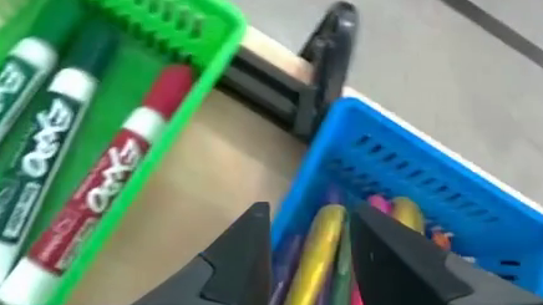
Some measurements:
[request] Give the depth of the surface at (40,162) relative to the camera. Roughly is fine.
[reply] ~165 mm
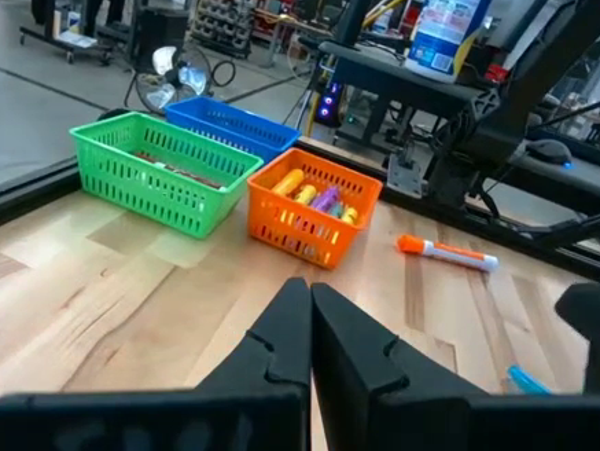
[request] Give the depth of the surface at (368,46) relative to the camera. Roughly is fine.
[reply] ~1042 mm
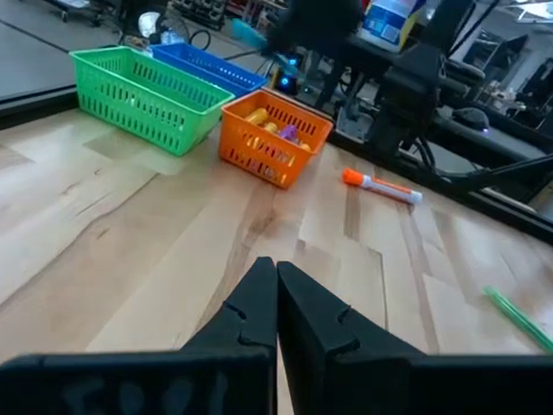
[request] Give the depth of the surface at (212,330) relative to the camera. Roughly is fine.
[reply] ~64 mm
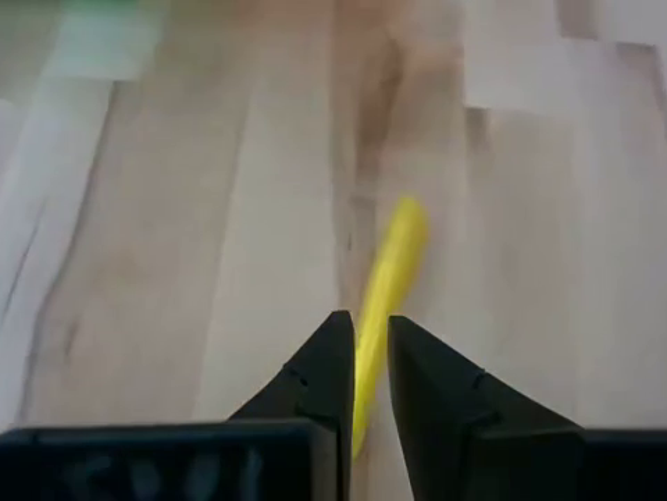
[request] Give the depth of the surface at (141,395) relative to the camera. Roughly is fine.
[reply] ~142 mm
